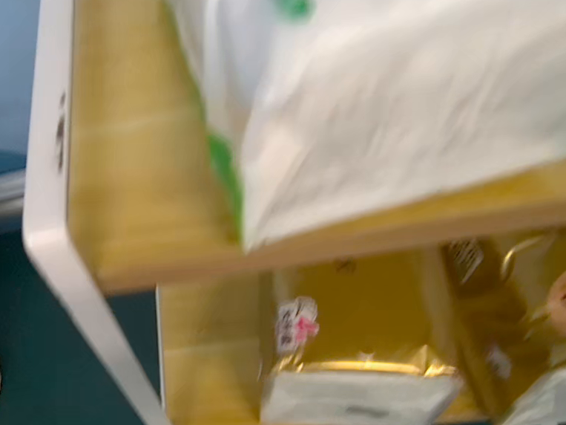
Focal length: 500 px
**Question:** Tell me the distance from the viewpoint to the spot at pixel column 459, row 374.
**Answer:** 22.2 cm

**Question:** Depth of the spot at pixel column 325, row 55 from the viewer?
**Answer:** 10.5 cm

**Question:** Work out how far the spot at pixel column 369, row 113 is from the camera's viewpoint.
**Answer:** 11.6 cm

